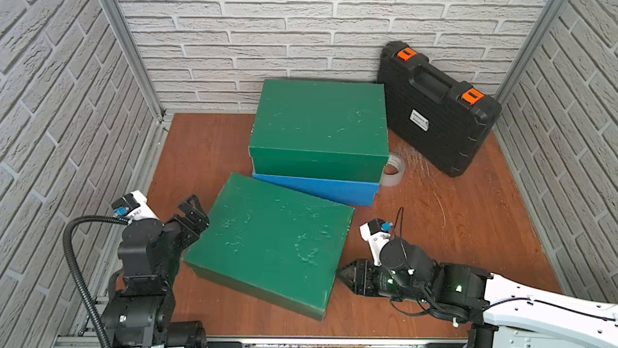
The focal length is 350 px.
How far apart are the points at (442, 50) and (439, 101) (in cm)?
25.0
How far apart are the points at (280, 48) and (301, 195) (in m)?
0.469
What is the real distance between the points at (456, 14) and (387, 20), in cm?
19.3
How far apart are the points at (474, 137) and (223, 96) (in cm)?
82.3
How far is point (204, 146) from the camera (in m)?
1.145
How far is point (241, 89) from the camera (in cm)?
120.3
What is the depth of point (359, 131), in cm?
87.3
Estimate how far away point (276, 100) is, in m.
0.932
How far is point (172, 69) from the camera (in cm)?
113.5
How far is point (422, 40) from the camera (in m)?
1.055
